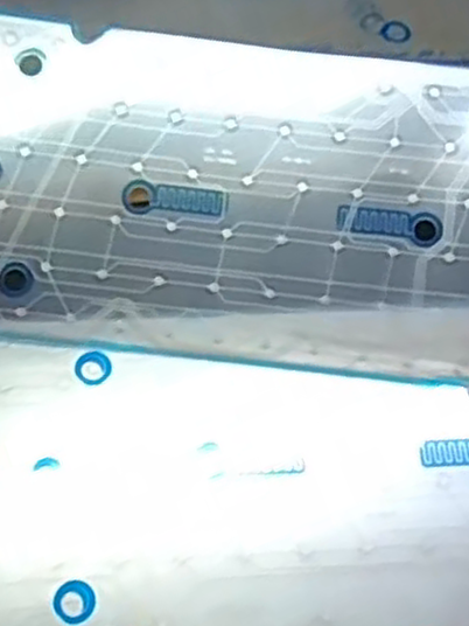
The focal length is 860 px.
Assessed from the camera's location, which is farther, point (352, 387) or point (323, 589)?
point (352, 387)

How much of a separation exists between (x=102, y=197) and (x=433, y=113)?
11.8 centimetres

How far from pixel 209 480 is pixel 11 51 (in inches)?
6.27

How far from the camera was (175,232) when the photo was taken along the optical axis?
29.2 centimetres

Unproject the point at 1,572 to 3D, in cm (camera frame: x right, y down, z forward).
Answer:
(-6.9, 7.7, 25.7)

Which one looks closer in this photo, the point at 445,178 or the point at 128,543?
the point at 128,543

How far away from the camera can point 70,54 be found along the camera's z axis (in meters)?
0.295

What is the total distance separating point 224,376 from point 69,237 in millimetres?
70

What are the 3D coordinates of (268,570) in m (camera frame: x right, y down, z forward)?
(0.010, 0.077, 0.259)

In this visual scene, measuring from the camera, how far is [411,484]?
27.4 cm

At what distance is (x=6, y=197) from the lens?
11.33 inches

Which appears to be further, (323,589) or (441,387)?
(441,387)

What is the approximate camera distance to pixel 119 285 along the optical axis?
0.951 feet

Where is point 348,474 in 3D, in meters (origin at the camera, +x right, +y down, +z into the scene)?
(0.036, 0.052, 0.275)

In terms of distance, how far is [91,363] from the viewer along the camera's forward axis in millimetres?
287

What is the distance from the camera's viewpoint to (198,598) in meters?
0.256

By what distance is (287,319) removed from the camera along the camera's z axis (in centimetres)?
29.3

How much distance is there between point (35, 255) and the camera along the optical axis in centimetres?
28.8

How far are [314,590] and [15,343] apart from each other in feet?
0.406

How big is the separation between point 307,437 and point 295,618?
5.6cm
